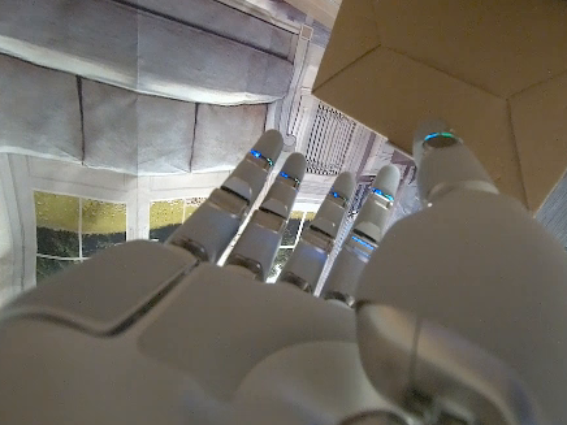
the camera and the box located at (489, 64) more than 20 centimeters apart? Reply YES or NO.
NO.

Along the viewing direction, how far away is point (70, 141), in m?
0.595 meters.

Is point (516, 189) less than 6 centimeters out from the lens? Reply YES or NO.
NO.

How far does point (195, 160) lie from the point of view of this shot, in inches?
26.7 inches.

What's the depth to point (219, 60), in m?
0.594 meters.

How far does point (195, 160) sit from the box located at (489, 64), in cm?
62.2 centimeters.

